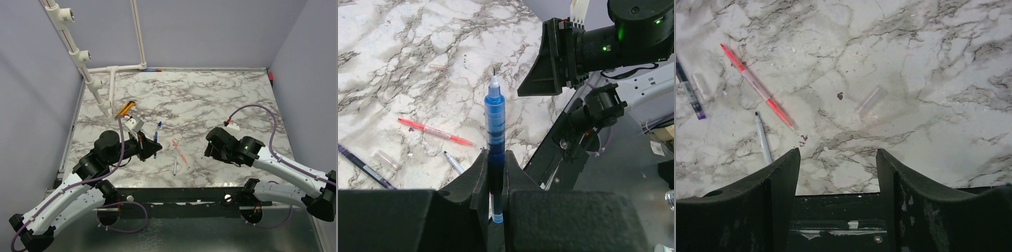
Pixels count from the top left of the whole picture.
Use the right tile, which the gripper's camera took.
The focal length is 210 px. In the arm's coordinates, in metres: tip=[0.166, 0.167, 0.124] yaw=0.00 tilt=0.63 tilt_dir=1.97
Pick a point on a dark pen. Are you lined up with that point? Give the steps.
Dark pen: at (687, 89)
Where the gripper would land if lowered straight down: (866, 117)
Gap right in the image ≈ -0.262 m
Gap up in the image ≈ 0.033 m
Image right, in the arm's axes = (cos(yaw), sin(yaw)) = (cos(0.00), sin(0.00)) = (1.000, 0.000)
Image up, in the arm's axes = (-sin(yaw), cos(yaw)) = (0.000, 1.000)
Move = gap right × image right + gap up × image up = -0.262 × (1.000, 0.000) + 0.033 × (0.000, 1.000) = (-0.262, 0.033) m
New position = tip + move = (0.166, 0.167) + (-0.262, 0.033) = (-0.096, 0.200) m
Length of the move = √((-0.262)² + 0.033²) = 0.264 m
Lined up (within 0.02 m)? 0.264 ≥ 0.02, so no
